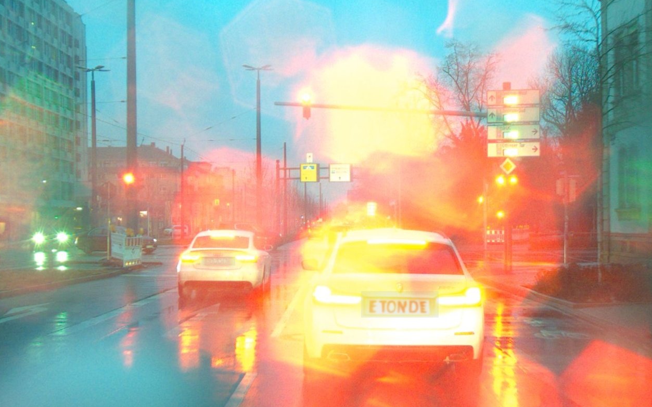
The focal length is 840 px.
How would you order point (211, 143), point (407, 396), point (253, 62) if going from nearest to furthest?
point (407, 396) < point (211, 143) < point (253, 62)

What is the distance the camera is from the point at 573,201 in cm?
2800

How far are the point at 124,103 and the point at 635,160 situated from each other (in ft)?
59.3

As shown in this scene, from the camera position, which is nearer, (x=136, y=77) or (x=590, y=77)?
(x=590, y=77)

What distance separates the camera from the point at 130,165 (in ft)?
101

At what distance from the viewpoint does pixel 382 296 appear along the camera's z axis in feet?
24.8

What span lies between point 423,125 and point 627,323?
16585mm

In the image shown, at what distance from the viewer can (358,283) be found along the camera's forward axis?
7592 millimetres

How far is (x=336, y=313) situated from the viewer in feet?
24.9

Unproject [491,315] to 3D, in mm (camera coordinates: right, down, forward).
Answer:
(1513, 980, 7595)

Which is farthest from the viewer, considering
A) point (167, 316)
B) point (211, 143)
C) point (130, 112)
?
point (211, 143)

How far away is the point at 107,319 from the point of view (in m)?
14.2

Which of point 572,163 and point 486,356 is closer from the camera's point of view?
point 486,356

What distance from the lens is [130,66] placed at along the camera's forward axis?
101 ft

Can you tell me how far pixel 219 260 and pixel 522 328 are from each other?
35.1 ft

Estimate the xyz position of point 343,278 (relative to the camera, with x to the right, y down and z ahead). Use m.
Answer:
(0.16, 0.65, 7.59)

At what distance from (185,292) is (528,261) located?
1099 centimetres

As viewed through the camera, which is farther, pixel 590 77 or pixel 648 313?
pixel 590 77

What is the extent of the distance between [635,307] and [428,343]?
29.8 ft

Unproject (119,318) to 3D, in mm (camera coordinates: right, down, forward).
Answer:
(-3405, 1814, 14030)

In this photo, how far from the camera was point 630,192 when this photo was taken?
27.8 m

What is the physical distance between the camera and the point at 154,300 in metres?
17.3

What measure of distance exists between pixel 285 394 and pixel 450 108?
2234 centimetres
